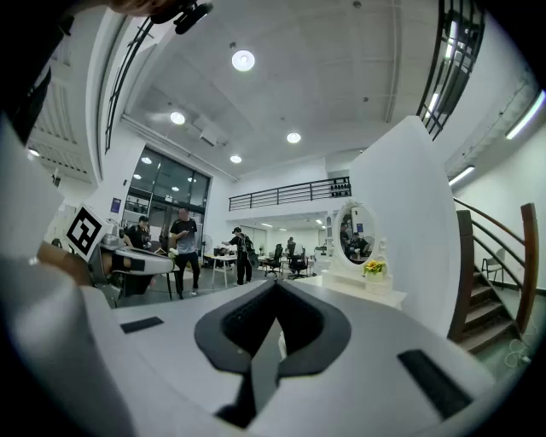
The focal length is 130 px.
- more distant: pixel (192,166) or pixel (164,209): Pixel (192,166)
- pixel (237,201) camera distance: 6.85 meters
- shallower of pixel (385,275) and pixel (332,144): Pixel (385,275)
- viewer distance to pixel (206,136): 3.85 meters
- lens-to-pixel (289,227) distance: 6.40 meters
- dist pixel (332,144) to pixel (237,201): 5.37 meters
